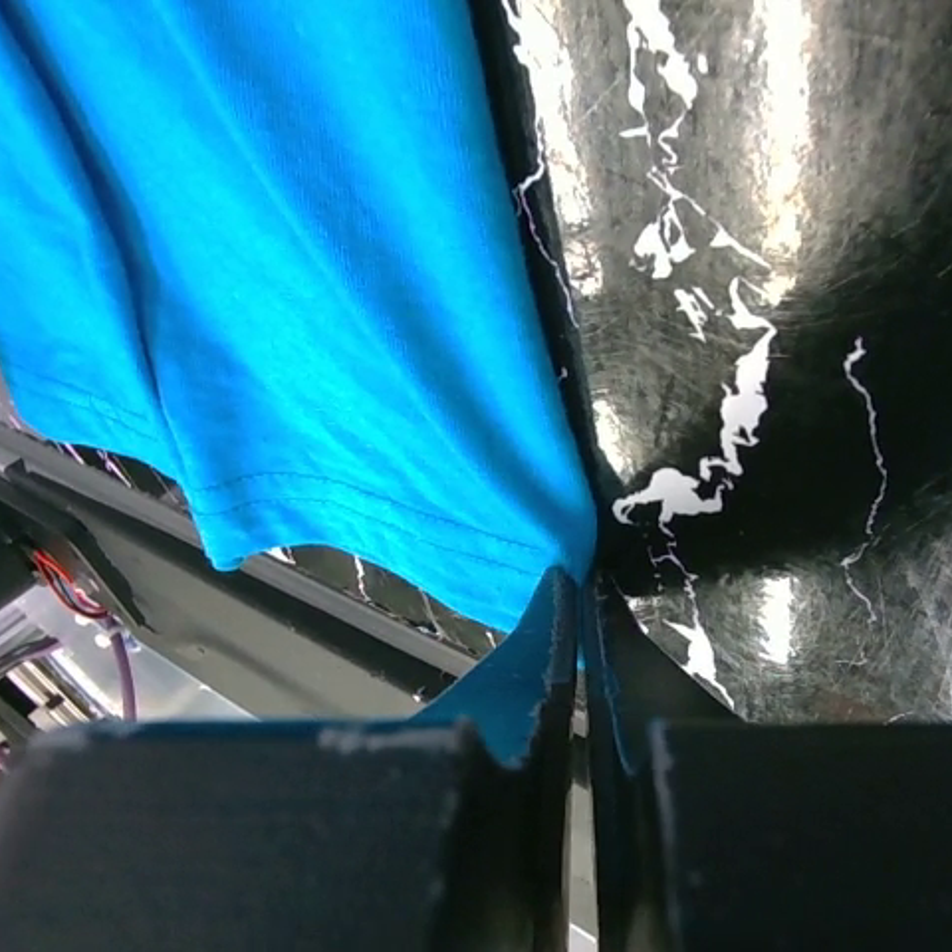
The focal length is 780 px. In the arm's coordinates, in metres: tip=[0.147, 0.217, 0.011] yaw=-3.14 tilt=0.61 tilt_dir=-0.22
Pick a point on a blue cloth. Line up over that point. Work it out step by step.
Blue cloth: at (235, 242)
Spot straight below the gripper: (586, 577)
Gap right in the image ≈ -0.068 m
Gap up in the image ≈ 0.055 m
Image right, in the arm's axes = (cos(yaw), sin(yaw)) = (cos(-3.14), sin(-3.14)) = (-1.000, -0.002)
Image up, in the arm's axes = (-sin(yaw), cos(yaw)) = (0.002, -1.000)
Move = gap right × image right + gap up × image up = -0.068 × (-1.000, -0.002) + 0.055 × (0.002, -1.000) = (0.068, -0.055) m
Target = tip + move = (0.147, 0.217) + (0.068, -0.055) = (0.215, 0.162) m
Length of the move = √(0.068² + (-0.055)²) = 0.087 m
Lined up before the move (within 0.02 m)? 0.087 ≥ 0.02, so no
